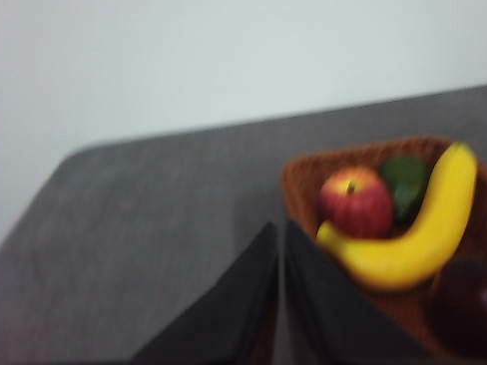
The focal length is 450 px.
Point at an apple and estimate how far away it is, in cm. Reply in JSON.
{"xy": [355, 200], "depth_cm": 39.0}
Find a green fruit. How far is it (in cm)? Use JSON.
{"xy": [404, 173], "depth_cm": 44.4}
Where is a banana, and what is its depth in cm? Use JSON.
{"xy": [392, 264], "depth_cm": 34.8}
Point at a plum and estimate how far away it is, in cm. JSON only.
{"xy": [475, 299], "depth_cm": 29.4}
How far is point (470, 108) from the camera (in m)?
0.723
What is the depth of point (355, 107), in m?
0.779
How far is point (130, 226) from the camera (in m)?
0.523
